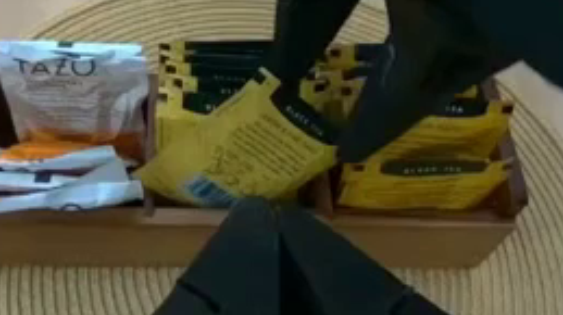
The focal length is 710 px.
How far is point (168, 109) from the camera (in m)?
0.297
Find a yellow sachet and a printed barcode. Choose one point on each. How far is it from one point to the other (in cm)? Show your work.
Yellow sachet: at (388, 185), depth ≈ 29.2 cm
Printed barcode: at (203, 190), depth ≈ 30.4 cm
Offset in the image plane ≈ 7.7 cm
Depth offset = 30.4 − 29.2 = 1.2 cm
Distance = √(offset in the image plane² + depth offset²) = √(7.7² + 1.2²) = 7.8 cm
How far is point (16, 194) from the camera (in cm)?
27.1
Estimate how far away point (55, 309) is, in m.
0.320
